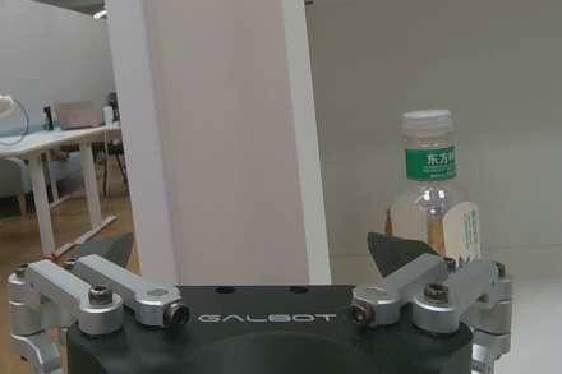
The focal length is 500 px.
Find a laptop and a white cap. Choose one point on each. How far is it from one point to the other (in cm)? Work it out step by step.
Laptop: at (79, 114), depth ≈ 432.2 cm
White cap: at (429, 123), depth ≈ 41.8 cm
Gap in the image plane ≈ 141.8 cm
Depth gap = 432.2 − 41.8 = 390.4 cm
Total distance = √(gap in the image plane² + depth gap²) = √(141.8² + 390.4²) = 415.4 cm
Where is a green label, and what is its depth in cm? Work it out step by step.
Position in the image: (425, 165)
Edge pixels: (406, 166), (454, 163)
Apparent size = √((454 − 406)² + (166 − 163)²) = 48 px
Physical size ≈ 3.9 cm
Depth = focal length × physical size ÷ apparent size = 500 × 3.9 ÷ 48 = 40.6 cm
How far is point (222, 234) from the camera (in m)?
0.701
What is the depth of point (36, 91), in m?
5.439
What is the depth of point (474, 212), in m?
0.419
